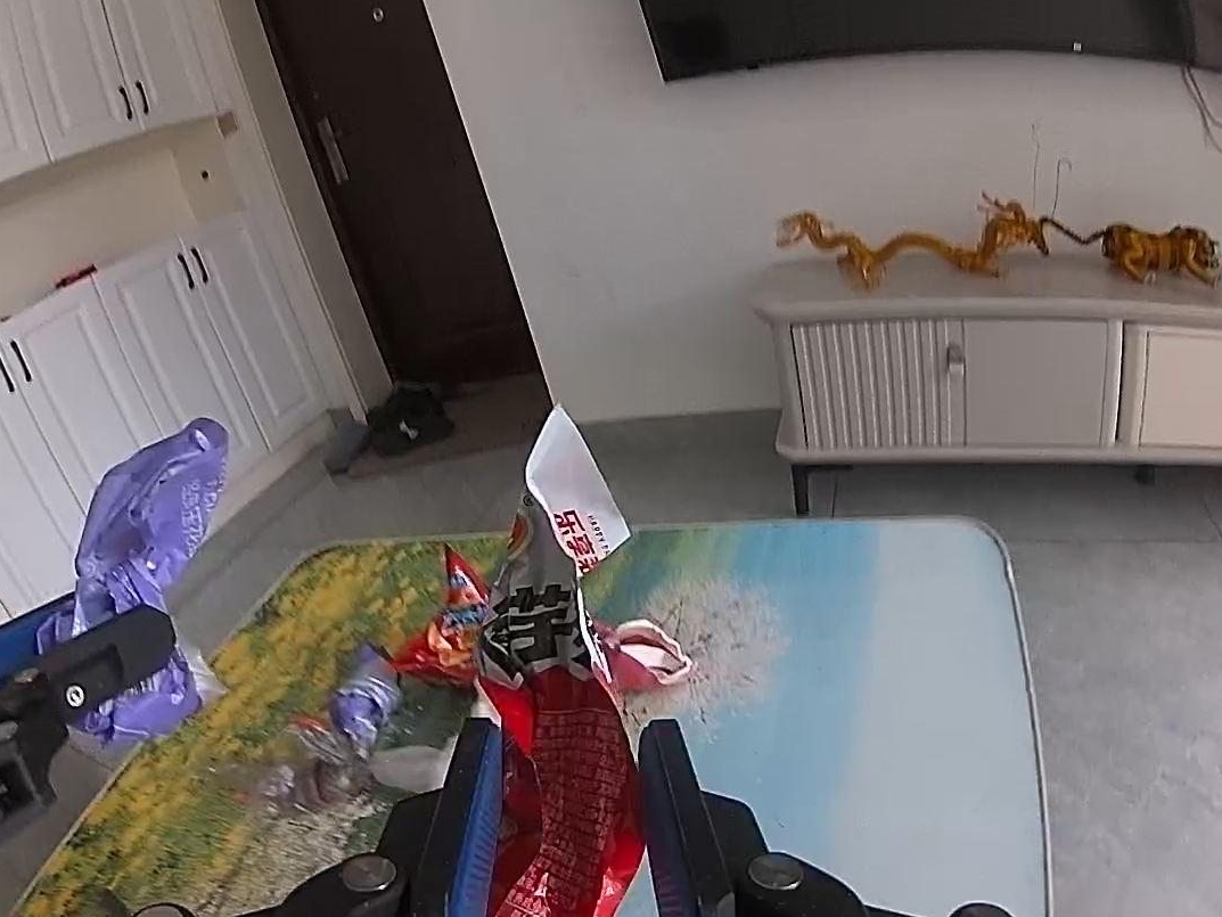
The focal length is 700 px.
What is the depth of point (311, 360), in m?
2.417
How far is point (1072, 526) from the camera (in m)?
1.016
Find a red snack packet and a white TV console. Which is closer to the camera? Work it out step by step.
Red snack packet: pixel (443, 646), depth ≈ 40.5 cm
White TV console: pixel (1057, 358), depth ≈ 89.8 cm
Compare the depths: 40.5 < 89.8
Closer: red snack packet
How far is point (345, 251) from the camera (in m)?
2.338
